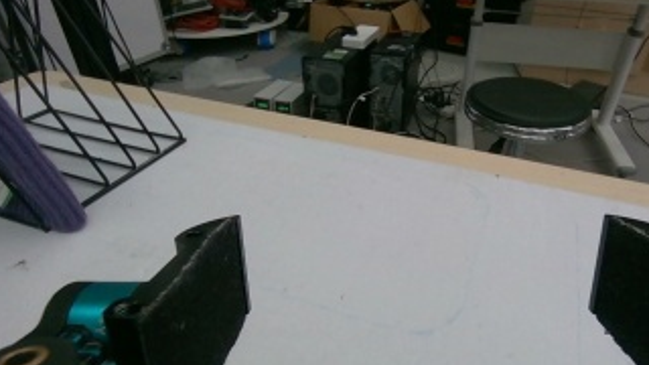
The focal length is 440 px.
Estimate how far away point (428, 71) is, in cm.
248.0
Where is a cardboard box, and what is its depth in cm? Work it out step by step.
Position in the image: (347, 9)
Endpoints: (310, 18), (421, 11)
Size in the image = √((421 - 310)² + (18 - 11)²) = 111 px
Actual size ≈ 65.8 cm
Distance = focal length × actual size / size in the image = 440 × 65.8 / 111 = 260.8 cm
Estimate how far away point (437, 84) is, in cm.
236.9
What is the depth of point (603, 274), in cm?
10.3
